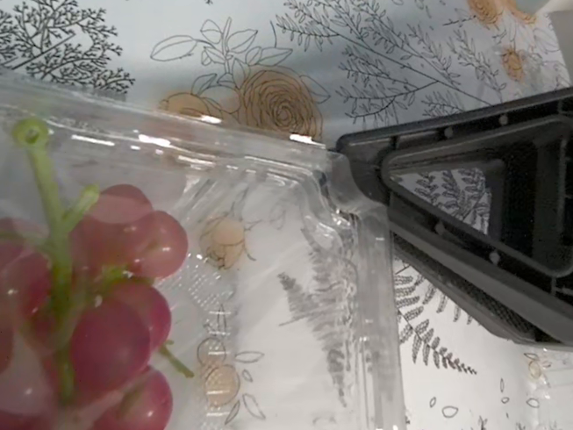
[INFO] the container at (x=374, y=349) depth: 0.232 m.
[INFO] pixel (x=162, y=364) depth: 0.189 m.
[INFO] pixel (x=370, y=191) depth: 0.182 m.
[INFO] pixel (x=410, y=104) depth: 0.281 m.
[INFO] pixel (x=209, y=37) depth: 0.230 m.
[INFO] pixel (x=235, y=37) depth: 0.236 m.
